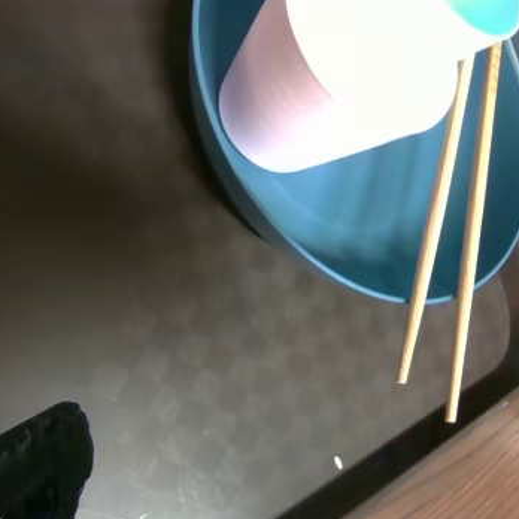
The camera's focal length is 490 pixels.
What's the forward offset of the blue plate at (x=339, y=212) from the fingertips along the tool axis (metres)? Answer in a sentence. Along the gripper's pointing direction, the blue plate at (x=339, y=212) lies ahead of the fingertips by 0.166 m.
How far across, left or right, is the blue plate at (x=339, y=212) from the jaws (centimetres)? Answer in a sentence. For the fingers to line up with the blue plate at (x=339, y=212), the hand should shift 1.5 cm to the right.
